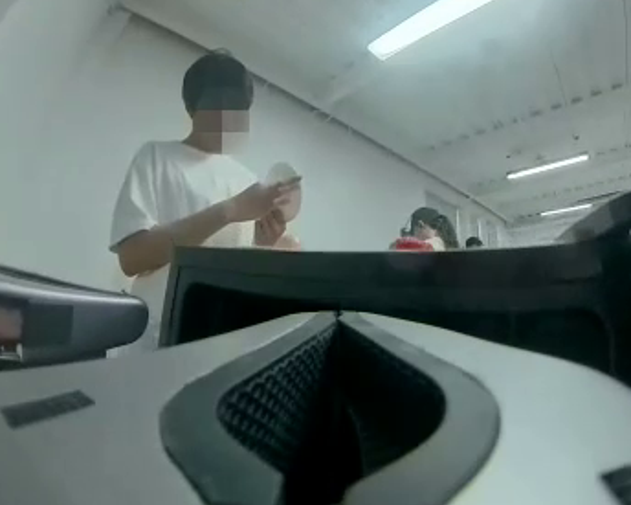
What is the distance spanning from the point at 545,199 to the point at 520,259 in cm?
529.5

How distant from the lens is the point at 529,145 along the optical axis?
9.528ft

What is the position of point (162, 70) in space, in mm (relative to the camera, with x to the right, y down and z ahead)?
(-1199, -1284, 1661)

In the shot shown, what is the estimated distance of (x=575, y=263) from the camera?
10.6cm

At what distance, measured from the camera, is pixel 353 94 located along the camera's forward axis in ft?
8.08

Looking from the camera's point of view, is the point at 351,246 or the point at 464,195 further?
the point at 464,195

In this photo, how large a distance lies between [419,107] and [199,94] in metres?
2.64

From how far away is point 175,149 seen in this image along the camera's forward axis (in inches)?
25.10

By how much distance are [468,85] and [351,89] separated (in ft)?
3.85

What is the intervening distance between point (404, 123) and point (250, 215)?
2942 mm

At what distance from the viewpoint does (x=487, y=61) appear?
1.74 m

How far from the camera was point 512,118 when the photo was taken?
8.077ft

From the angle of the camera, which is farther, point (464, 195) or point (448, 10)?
point (464, 195)

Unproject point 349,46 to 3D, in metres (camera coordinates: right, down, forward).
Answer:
(0.263, -1.671, 1.858)

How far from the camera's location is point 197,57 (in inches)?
71.17

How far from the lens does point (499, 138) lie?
9.401 feet

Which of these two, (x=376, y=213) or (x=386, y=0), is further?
(x=376, y=213)

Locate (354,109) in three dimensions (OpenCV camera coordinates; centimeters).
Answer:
(41.9, -152.8, 269.5)

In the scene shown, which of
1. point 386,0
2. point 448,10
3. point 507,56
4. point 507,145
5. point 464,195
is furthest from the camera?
point 464,195

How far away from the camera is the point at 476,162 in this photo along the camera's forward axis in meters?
3.53

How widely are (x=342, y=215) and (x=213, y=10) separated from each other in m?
2.15

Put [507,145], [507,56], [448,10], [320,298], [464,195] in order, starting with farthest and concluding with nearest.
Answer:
1. [464,195]
2. [507,145]
3. [507,56]
4. [448,10]
5. [320,298]

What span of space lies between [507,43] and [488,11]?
1.275 feet
